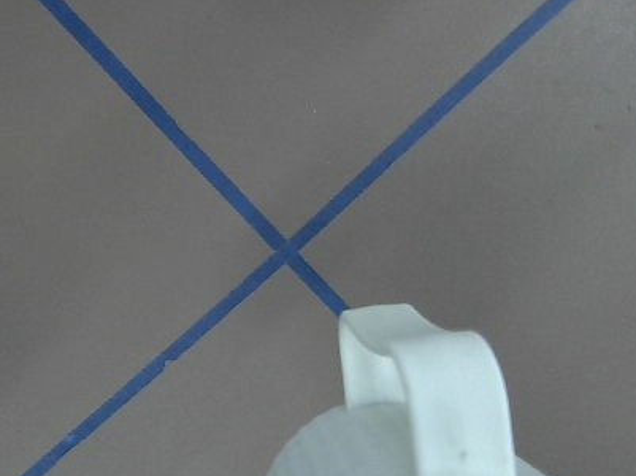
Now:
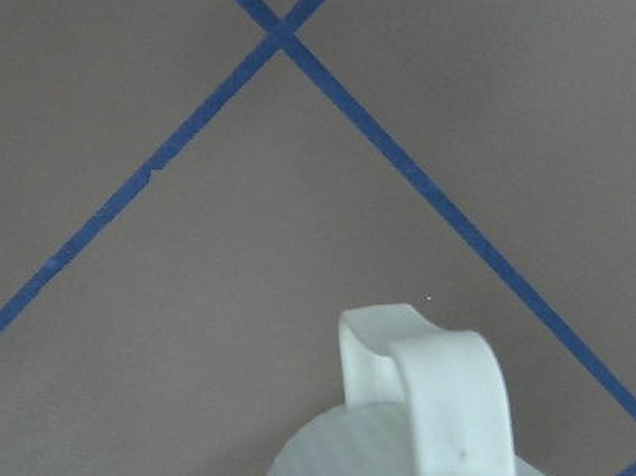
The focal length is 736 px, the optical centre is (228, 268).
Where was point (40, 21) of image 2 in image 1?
[77, 233]
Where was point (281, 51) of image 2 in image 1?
[286, 266]
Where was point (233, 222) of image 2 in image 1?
[237, 408]
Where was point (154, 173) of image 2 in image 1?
[168, 363]
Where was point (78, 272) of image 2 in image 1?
[93, 446]
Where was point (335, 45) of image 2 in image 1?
[334, 262]
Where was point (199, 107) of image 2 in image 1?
[211, 309]
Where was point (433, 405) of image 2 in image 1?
moved
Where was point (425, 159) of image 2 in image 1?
hidden
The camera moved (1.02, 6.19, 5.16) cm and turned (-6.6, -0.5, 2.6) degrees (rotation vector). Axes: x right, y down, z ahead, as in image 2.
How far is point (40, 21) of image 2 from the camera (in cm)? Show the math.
Same point in image 1: (77, 233)
Lens distortion: small
Corrected for the turn = (77, 233) rotated by (6.6, 0.5, -2.6) degrees = (79, 154)
Disparity in y = 154 − 21 = 133 px
Pixels from centre = 154 − 268 = -114 px
Depth = (focal length × move down − pixels from centre × move ahead) / disparity = (736 × 6.19 − (-114) × 5.16) / 133 = (4555.84 − (-588.24)) / 133 = 5144.08 / 133 = 38.7 cm
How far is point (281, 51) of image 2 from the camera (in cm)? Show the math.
Same point in image 1: (286, 266)
Lens distortion: small
Corrected for the turn = (286, 266) rotated by (6.6, 0.5, -2.6) degrees = (291, 178)
Disparity in y = 178 − 51 = 127 px
Pixels from centre = 178 − 268 = -90 px
Depth = (focal length × move down − pixels from centre × move ahead) / disparity = (736 × 6.19 − (-90) × 5.16) / 127 = (4555.84 − (-464.4)) / 127 = 5020.24 / 127 = 39.5 cm
